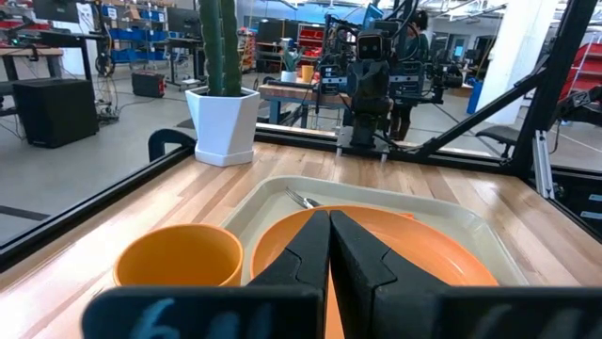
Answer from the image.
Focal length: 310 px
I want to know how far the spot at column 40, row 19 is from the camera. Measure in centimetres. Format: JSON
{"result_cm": 298.8}
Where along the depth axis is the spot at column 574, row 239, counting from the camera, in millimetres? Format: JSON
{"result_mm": 459}
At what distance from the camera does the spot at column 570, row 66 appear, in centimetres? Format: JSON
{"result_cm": 58.6}
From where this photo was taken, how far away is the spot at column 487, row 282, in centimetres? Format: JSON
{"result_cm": 30.0}
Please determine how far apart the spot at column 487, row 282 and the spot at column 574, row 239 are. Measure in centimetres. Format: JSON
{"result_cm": 27.9}
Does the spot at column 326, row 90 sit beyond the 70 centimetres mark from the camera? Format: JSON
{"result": true}
